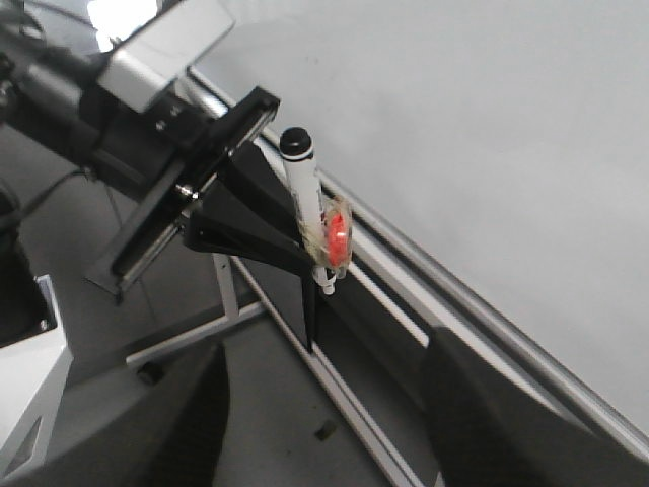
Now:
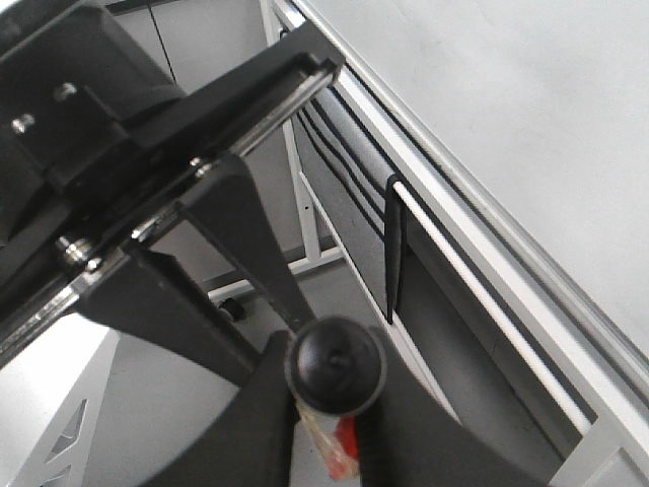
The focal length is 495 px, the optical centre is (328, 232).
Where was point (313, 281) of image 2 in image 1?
[234, 339]
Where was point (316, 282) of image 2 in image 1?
[237, 339]
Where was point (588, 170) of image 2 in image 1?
[433, 180]
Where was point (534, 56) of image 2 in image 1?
[392, 109]
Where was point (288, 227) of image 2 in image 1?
[207, 287]
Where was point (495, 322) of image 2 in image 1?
[393, 318]
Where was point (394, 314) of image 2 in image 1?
[314, 343]
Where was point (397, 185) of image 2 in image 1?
hidden
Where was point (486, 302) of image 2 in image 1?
[384, 301]
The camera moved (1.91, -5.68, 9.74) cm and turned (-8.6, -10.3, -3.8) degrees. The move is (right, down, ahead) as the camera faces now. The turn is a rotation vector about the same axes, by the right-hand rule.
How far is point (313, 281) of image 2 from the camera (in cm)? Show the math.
In image 1: (234, 339)
Lens distortion: small
With the camera's turn undone = (234, 339) rotated by (8.6, 10.3, 3.8) degrees = (321, 258)
Parallax in y = 258 - 281 = -23 px
Pixels from centre = 258 - 232 = 26 px
Depth = (focal length · move down - pixels from centre · move ahead) / parallax = (495 · (-5.68) - 26 · 9.74) / (-23) = (-2811.6 - 253.24) / (-23) = -3064.84 / (-23) = 133.3 cm
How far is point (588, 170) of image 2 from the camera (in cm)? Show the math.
In image 1: (433, 180)
Lens distortion: small
With the camera's turn undone = (433, 180) rotated by (8.6, 10.3, 3.8) degrees = (541, 108)
Parallax in y = 108 - 170 = -62 px
Pixels from centre = 108 - 232 = -124 px
Depth = (focal length · move down - pixels from centre · move ahead) / parallax = (495 · (-5.68) - (-124) · 9.74) / (-62) = (-2811.6 - (-1207.76)) / (-62) = -1603.84 / (-62) = 25.9 cm
